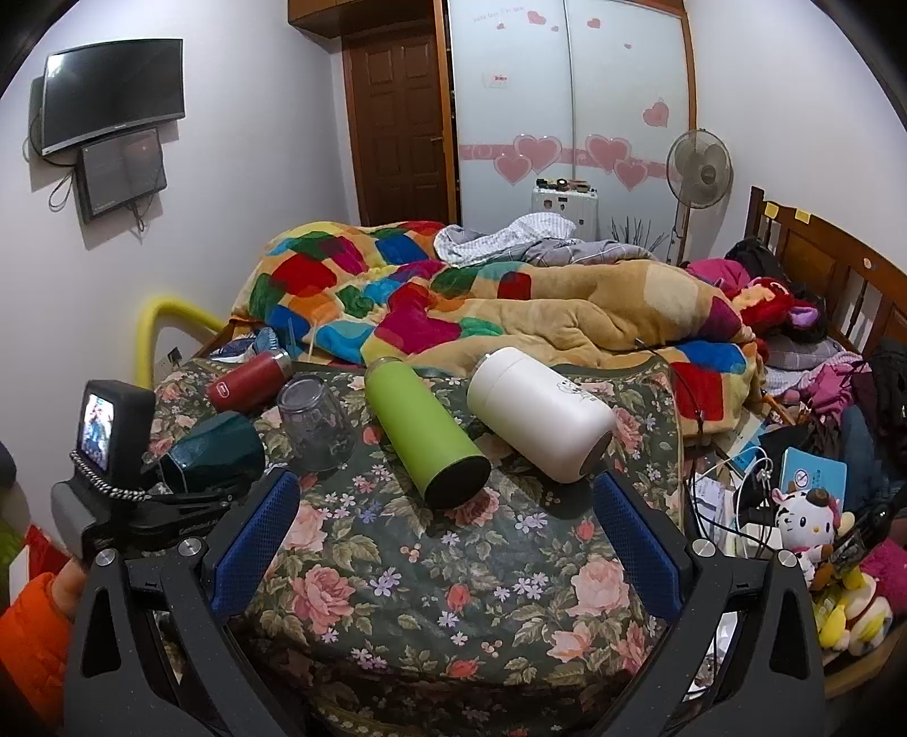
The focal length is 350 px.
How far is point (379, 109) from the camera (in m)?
2.13
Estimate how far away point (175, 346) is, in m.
1.19
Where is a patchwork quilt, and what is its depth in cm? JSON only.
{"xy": [367, 295], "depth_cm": 88.6}
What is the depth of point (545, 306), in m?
0.68
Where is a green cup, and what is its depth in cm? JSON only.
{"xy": [445, 464], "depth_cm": 26.7}
